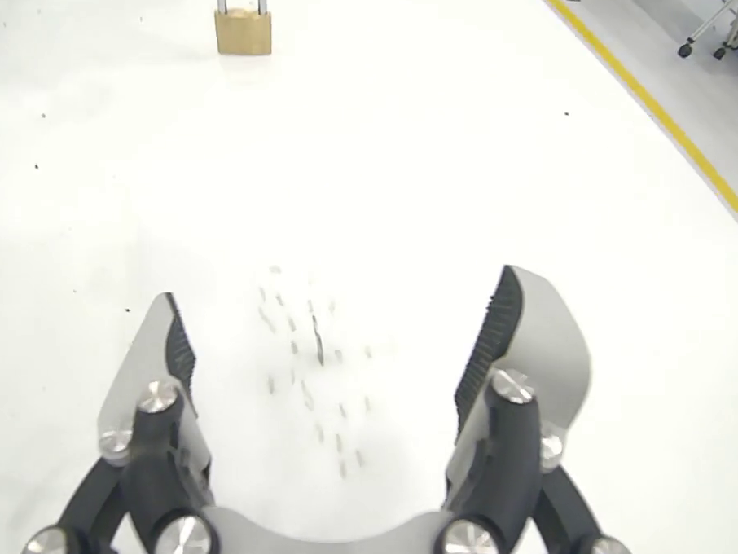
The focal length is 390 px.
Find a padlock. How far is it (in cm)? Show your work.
Position in the image: (241, 30)
Edge pixels: (214, 11), (270, 11)
Size in pixels = 270 - 214 = 56 px
Physical size ~ 4.3 cm
Distance = focal length * physical size / size in pixels = 390 * 4.3 / 56 = 29.9 cm
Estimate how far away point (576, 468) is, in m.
0.203
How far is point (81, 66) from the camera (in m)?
0.300
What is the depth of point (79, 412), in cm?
18.8
